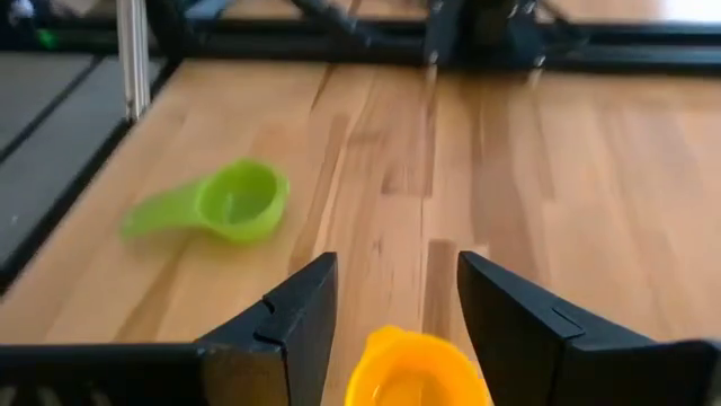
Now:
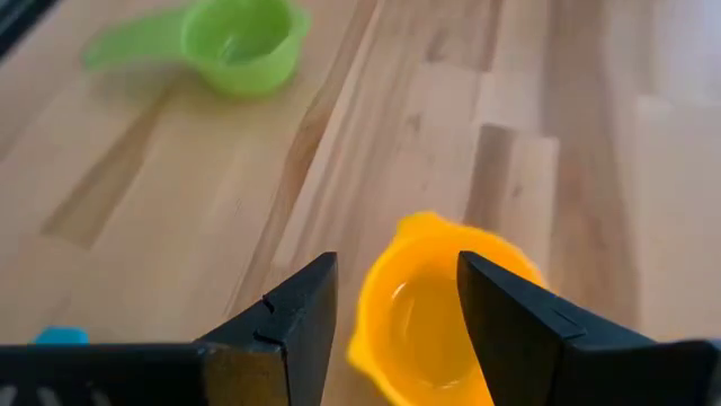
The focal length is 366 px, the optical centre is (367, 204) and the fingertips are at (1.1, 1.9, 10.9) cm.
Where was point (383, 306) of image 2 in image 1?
[363, 405]
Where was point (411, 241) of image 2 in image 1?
[381, 349]
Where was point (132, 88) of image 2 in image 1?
[156, 248]
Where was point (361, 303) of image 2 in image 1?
[348, 398]
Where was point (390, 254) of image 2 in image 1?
[366, 360]
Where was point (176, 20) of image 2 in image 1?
[190, 193]
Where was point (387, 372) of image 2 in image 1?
out of view
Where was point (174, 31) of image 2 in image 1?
[188, 201]
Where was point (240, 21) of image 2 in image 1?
[238, 188]
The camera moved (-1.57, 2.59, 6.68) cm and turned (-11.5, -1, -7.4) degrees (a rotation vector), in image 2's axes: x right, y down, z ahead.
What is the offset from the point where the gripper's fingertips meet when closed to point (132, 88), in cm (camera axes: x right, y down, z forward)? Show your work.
Match in image 1: (156, 248)
Lens distortion: small
With the camera's turn undone = (156, 248) rotated by (11.5, 1, 7.4) degrees = (165, 147)
Shift in y = 147 - 88 = 59 px
Pixels from centre = 147 - 204 = -57 px
Depth = (focal length * move down - pixels from centre * move ahead) / shift = (366 * 2.59 - (-57) * 6.68) / 59 = (947.94 - (-380.76)) / 59 = 1328.7 / 59 = 22.5 cm
Right of the camera: about -14.6 cm
Down from the camera: about -7.2 cm
From the fingertips = (right, down, depth) - fingertips = (-14.6, -7.2, 22.5) - (1.1, 1.9, 10.9) = (-15.7, -9.1, 11.6) cm
Between the fingers? no
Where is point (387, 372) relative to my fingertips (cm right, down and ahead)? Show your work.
Match in image 1: out of view, so can't triangulate
Estimated depth: about 13.6 cm
Right of the camera = (x - centre x) * depth / focal length = (387 - 367) * 13.6 / 366 = 0.7 cm
Down from the camera = (y - centre y) * depth / focal length = (372 - 204) * 13.6 / 366 = 6.2 cm
From the fingertips = (right, down, depth) - fingertips = (0.7, 6.2, 13.6) - (1.1, 1.9, 10.9) = (-0.4, 4.3, 2.7) cm
Between the fingers? no
